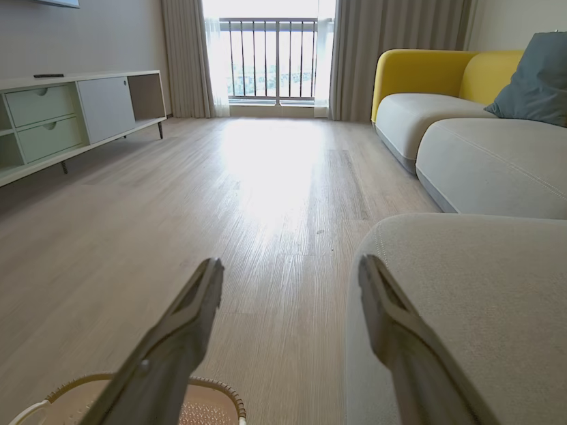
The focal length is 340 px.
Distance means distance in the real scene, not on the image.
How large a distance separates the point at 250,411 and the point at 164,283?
1.580ft

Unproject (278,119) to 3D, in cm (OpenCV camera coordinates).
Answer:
(-4.3, -91.1, 331.8)

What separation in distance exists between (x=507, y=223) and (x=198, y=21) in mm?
3256

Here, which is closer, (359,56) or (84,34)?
(84,34)

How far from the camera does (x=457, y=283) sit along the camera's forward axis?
0.379 metres

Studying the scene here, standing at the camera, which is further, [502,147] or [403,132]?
[403,132]

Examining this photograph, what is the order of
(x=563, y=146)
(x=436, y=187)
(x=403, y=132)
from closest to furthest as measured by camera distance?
(x=563, y=146), (x=436, y=187), (x=403, y=132)

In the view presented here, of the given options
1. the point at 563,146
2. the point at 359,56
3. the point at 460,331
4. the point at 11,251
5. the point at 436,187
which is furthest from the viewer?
the point at 359,56

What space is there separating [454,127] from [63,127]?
171.1 cm

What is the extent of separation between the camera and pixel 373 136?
2607mm

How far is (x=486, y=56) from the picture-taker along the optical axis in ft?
6.810

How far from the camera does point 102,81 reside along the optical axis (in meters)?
1.776

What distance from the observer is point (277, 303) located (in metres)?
0.894

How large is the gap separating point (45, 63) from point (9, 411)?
6.117ft

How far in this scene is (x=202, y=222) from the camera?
132.4 cm

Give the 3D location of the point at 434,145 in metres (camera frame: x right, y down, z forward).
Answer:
(0.630, -0.277, 1.400)

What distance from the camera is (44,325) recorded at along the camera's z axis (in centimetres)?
82.8

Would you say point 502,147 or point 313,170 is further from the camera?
point 313,170

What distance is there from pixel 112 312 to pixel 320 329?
0.526m

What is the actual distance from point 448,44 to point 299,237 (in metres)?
2.842

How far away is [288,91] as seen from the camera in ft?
11.304

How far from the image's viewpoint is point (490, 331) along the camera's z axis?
306 millimetres

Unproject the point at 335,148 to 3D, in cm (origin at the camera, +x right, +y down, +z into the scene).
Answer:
(35.7, -43.7, 232.0)
